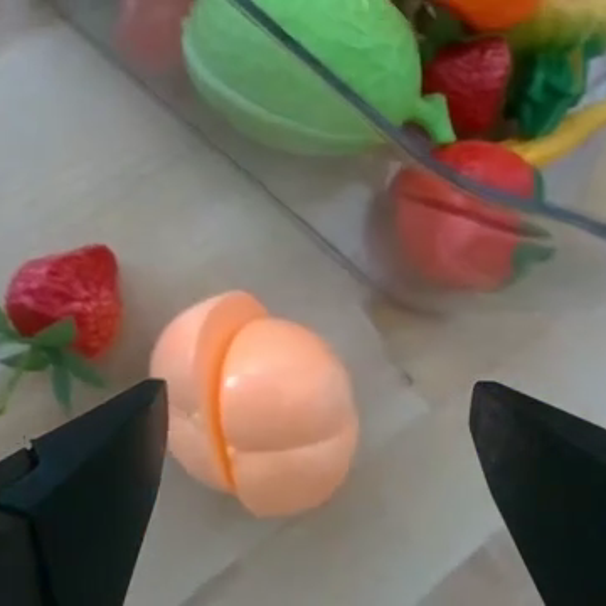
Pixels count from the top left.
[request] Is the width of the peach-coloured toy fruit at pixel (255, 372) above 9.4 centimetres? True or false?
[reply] False
